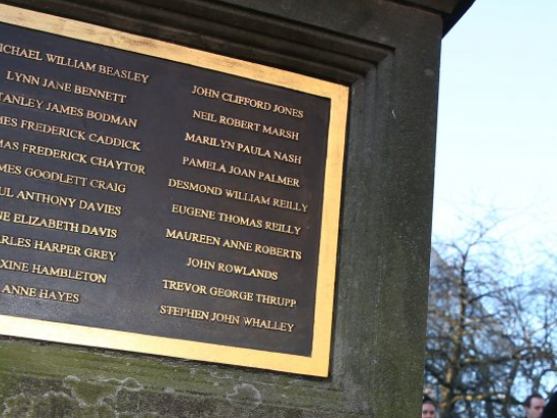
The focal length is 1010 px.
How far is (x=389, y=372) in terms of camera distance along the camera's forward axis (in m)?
4.46

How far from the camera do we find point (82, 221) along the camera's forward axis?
14.0 ft

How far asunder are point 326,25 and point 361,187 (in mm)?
773

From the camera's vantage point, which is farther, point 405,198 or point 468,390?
point 468,390

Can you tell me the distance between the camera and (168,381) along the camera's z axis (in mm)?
4126

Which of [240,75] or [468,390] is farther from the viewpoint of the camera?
[468,390]

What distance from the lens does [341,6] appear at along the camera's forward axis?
4808 mm

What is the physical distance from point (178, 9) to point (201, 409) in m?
1.80

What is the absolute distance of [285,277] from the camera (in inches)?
179

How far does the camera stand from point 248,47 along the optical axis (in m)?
4.74

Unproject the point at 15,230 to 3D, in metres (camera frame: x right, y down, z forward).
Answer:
(-1.10, 0.09, 4.19)

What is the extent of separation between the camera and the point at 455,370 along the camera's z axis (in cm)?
2738

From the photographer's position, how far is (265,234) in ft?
15.0

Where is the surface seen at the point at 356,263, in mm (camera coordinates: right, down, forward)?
(352, 249, 4590)

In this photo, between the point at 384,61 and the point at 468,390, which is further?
the point at 468,390

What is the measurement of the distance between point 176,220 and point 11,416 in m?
1.12

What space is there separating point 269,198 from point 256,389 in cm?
89

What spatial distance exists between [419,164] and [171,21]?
1.33 metres

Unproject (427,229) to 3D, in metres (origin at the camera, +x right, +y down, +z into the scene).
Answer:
(0.69, 0.10, 4.73)

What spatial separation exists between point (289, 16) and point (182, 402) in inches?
72.6

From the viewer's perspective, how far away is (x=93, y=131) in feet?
14.4
